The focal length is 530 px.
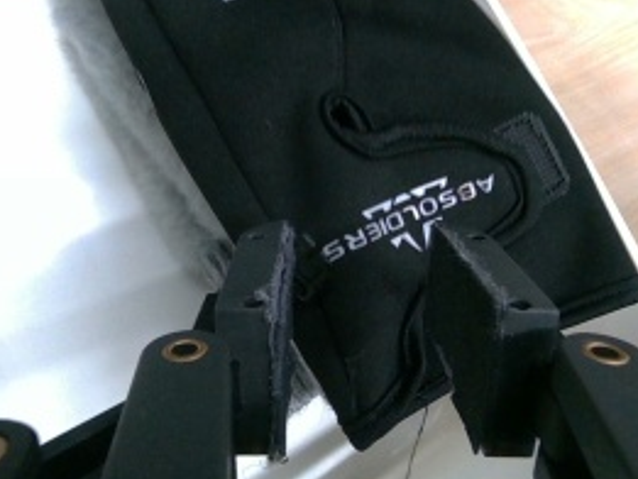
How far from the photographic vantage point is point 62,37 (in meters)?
0.200

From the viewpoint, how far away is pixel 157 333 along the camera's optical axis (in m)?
0.184

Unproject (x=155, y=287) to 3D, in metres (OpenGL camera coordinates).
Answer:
(-0.059, -0.017, -0.189)

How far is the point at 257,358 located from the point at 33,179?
14.4 centimetres

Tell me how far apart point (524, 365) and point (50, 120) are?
182 millimetres

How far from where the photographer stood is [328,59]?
0.440 ft

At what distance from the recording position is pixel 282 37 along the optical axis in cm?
13.4

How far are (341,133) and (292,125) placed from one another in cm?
1.2

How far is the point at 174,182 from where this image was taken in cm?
20.1

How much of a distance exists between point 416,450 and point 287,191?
137mm

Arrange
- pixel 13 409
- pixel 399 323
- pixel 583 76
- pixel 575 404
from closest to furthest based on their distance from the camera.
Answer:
pixel 575 404 → pixel 399 323 → pixel 13 409 → pixel 583 76

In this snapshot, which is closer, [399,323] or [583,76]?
[399,323]

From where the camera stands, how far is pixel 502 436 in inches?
3.10

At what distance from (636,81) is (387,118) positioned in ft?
1.132

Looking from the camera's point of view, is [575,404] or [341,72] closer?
[575,404]

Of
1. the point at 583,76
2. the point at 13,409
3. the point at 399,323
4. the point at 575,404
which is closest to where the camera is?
the point at 575,404

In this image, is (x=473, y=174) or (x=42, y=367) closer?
(x=473, y=174)

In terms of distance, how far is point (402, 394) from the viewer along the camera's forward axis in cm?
12.7

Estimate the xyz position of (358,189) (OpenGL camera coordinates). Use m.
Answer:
(0.009, 0.012, -0.128)

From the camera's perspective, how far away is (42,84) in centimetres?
19.2

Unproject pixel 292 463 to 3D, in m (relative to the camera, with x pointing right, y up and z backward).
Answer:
(-0.010, -0.080, -0.191)

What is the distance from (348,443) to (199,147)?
0.423 feet

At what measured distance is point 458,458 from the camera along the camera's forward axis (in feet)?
0.724
